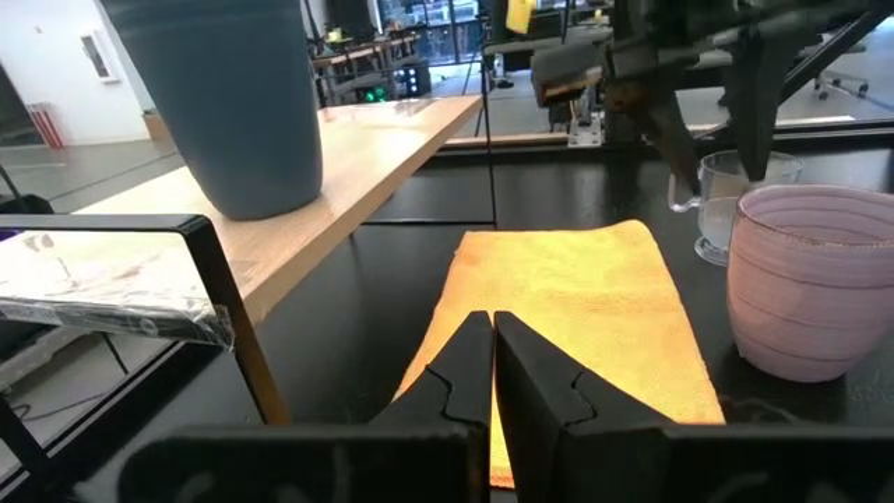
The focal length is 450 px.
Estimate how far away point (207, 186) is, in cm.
22.0
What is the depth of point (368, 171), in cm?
28.3
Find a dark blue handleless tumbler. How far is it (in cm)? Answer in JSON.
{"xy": [215, 49], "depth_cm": 18.0}
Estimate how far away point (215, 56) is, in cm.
18.1
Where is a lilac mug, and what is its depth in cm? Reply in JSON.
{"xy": [812, 246], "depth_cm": 22.7}
